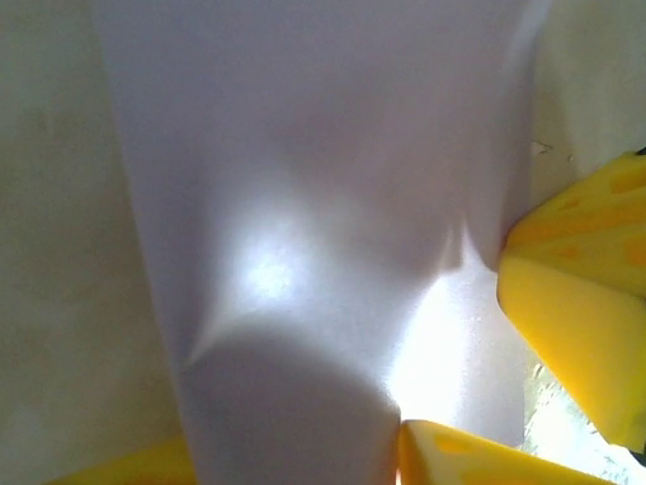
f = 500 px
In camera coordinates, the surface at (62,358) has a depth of 7.7cm.
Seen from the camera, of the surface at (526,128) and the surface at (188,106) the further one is the surface at (526,128).
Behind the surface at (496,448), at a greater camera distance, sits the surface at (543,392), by 5.9cm.
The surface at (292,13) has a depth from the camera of 7.6cm.
